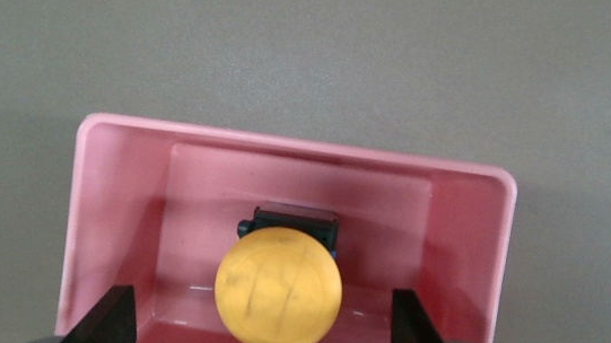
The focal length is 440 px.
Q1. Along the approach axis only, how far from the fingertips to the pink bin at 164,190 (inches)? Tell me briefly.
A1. The approach depth from the fingertips to the pink bin at 164,190 is about 2.0 inches.

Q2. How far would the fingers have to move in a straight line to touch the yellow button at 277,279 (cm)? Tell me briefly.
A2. The yellow button at 277,279 is located 4.0 centimetres from the end effector's fingertips.

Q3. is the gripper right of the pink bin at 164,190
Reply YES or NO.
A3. YES.

